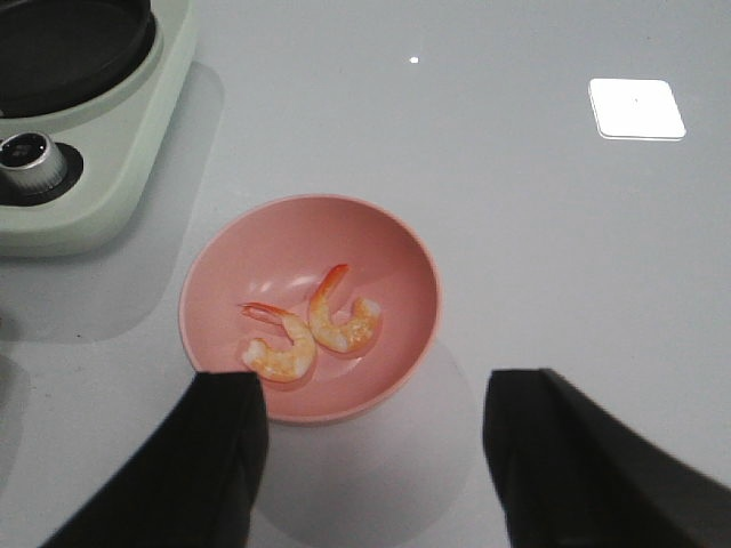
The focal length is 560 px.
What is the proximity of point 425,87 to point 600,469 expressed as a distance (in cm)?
43.1

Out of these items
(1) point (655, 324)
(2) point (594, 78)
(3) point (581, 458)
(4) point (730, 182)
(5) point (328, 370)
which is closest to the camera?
(3) point (581, 458)

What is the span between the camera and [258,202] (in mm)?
407

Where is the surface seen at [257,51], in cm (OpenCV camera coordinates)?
(-9.2, -18.5, 50.1)

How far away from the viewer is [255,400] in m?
0.117

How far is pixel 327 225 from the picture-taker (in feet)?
1.130

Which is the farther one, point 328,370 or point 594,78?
point 594,78

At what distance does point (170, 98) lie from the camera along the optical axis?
40.2cm

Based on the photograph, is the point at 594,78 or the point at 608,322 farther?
the point at 594,78

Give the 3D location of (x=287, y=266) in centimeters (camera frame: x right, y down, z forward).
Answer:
(-4.7, 0.4, 35.1)

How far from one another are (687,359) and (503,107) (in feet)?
0.768

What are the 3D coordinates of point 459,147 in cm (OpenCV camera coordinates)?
(7.6, -8.8, 43.7)

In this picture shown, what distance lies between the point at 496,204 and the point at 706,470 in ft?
0.667

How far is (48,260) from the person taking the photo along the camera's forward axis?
378 mm

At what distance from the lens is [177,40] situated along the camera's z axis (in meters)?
0.413

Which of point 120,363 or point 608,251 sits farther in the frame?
point 608,251

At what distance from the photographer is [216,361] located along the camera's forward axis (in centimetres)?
29.5

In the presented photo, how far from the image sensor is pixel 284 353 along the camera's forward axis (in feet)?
1.061

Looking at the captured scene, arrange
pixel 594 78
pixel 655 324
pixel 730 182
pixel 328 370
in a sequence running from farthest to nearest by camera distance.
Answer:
1. pixel 594 78
2. pixel 730 182
3. pixel 655 324
4. pixel 328 370

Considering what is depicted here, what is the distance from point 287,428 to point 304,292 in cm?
8.2

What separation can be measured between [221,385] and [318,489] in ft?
0.677

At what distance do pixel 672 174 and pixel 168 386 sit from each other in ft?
1.247

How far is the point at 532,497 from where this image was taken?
87 mm
